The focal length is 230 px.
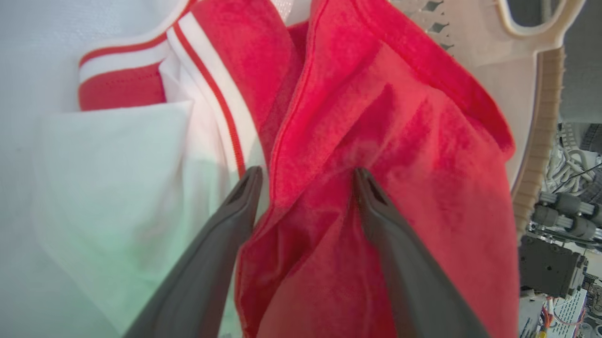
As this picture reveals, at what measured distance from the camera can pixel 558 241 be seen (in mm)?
335
